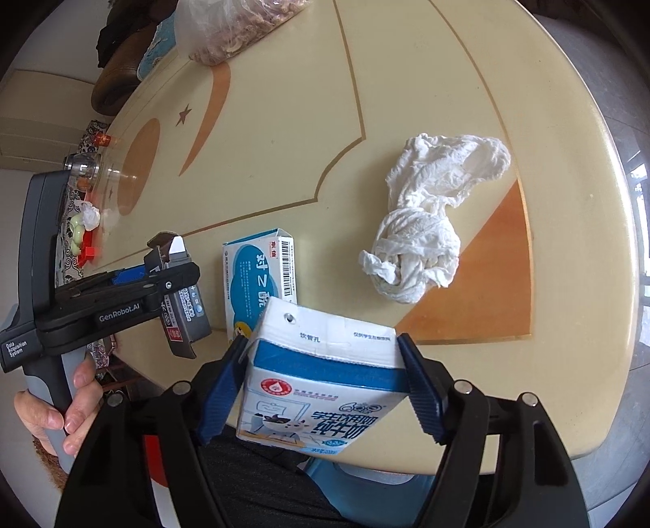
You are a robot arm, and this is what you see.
Would you say the round cream table near 284,163 sits under 10 centimetres away from the camera? (Y/N)
=> N.
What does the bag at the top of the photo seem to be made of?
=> It seems to be made of clear plastic.
What's the distance to the crumpled white tissue near 427,219 from the camera position?
=> Roughly 11.2 centimetres.
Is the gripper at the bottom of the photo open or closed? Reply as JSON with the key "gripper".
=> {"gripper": "open"}
nearer the camera? the box near 186,316 or the blue stool near 366,475
=> The box.
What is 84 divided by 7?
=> It's 12.
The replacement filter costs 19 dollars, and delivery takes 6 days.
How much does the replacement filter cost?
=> The replacement filter costs 19 dollars.
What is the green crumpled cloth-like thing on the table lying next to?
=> The crumpled thing is white, not green, and it lies beside an orange-brown patch of the table's pattern.
what is distance between the round cream table near 284,163 and the blue stool near 366,475
=> Roughly 62.8 centimetres.
